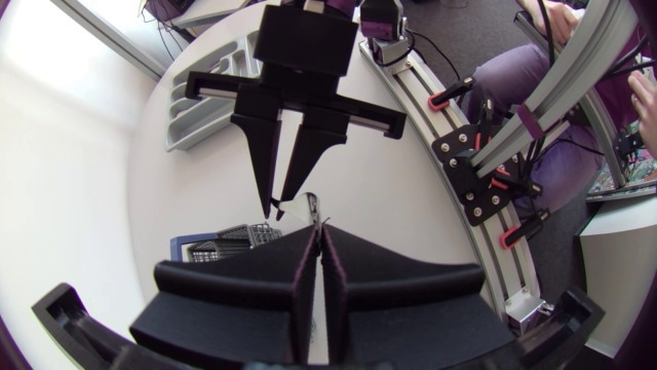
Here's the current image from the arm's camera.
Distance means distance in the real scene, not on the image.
The distance of point x=373, y=250 from point x=473, y=165 is about 29.6 centimeters.
Measured from the camera, point x=342, y=167 is 43.6 centimeters away.
A string stretched from point x=439, y=248 to point x=488, y=24 would measure 184.3 centimeters.
From the viewpoint of this photo, point x=488, y=24 is 117.1 centimeters away.
Between point x=342, y=167 and point x=236, y=217, the distance is 24.9 centimeters.
The range offset of point x=412, y=70 beyond point x=373, y=250 is 35.0 centimeters.
Given point x=236, y=217 and point x=439, y=248, the farther one from the lens is point x=236, y=217.
